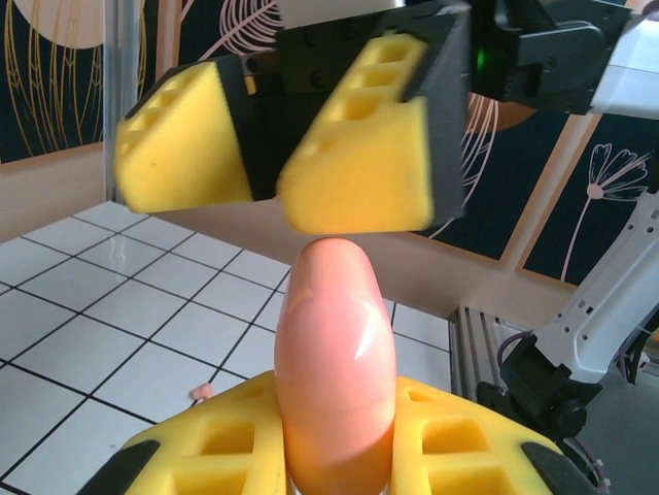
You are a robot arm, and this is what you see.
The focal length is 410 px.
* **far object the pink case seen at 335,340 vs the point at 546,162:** point at 546,162
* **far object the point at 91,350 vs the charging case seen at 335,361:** point at 91,350
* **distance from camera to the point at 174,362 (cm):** 49.4
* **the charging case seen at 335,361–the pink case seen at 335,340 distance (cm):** 0.3
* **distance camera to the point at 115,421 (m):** 0.409
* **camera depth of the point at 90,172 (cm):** 76.8
